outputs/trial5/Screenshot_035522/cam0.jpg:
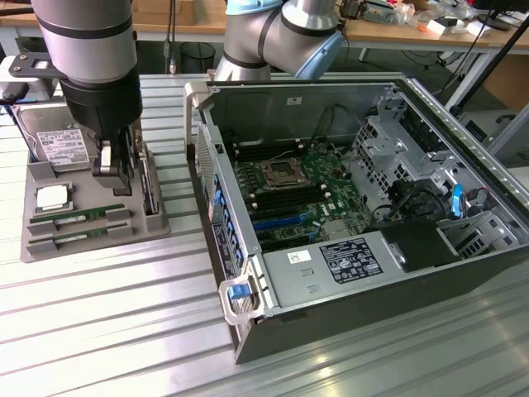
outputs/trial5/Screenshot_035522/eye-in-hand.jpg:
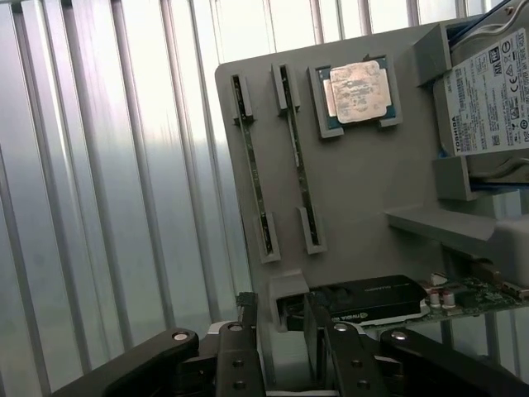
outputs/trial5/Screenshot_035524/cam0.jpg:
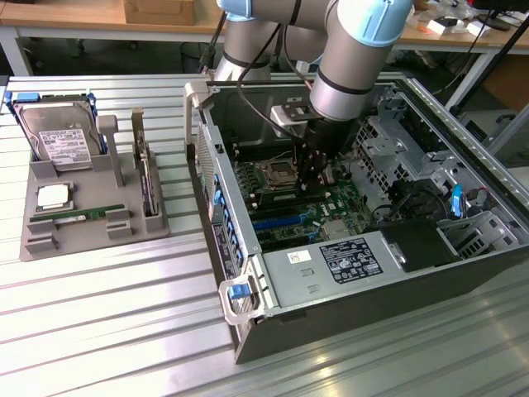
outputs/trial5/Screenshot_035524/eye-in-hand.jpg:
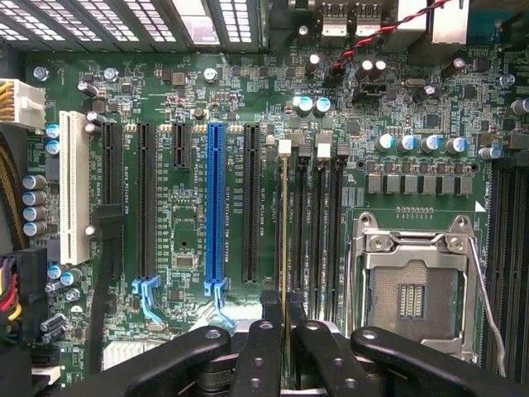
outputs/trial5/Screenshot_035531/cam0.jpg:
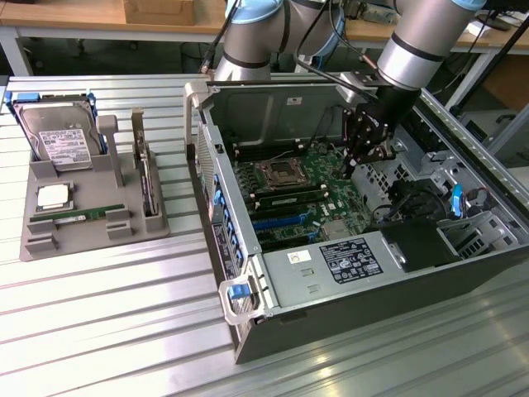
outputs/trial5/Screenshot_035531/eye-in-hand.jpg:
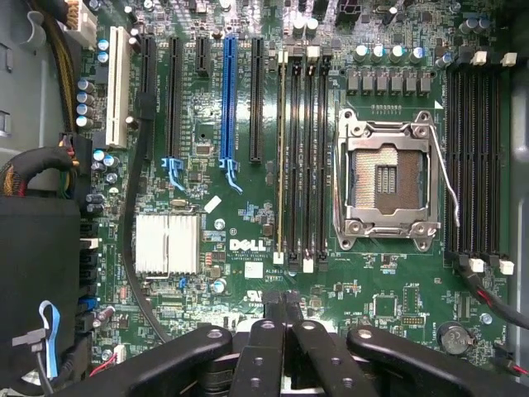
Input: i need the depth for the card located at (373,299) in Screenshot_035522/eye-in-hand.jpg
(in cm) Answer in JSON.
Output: {"result_cm": 20.8}
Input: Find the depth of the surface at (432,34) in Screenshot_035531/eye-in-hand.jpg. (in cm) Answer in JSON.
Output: {"result_cm": 23.9}
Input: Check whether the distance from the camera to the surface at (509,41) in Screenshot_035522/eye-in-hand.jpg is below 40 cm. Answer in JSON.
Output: {"result": true}
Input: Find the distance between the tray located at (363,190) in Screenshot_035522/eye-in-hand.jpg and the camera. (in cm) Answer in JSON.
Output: {"result_cm": 26.5}
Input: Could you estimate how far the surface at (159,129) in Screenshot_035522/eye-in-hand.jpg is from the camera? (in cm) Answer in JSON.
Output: {"result_cm": 27.1}
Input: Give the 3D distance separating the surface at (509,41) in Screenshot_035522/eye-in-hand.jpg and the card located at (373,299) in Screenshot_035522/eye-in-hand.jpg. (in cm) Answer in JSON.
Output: {"result_cm": 16.6}
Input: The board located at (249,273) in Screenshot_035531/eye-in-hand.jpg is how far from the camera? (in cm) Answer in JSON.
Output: {"result_cm": 23.8}
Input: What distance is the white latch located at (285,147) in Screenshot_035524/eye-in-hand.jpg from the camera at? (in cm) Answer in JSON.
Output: {"result_cm": 17.0}
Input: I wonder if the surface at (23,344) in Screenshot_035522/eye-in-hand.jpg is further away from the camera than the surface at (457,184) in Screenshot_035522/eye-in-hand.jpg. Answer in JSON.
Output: {"result": true}
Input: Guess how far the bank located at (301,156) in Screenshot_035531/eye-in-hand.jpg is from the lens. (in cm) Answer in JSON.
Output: {"result_cm": 23.8}
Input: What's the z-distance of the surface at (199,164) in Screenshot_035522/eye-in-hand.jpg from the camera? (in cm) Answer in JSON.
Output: {"result_cm": 27.3}
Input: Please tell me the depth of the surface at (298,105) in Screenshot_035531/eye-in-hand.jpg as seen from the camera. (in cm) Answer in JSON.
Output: {"result_cm": 23.8}
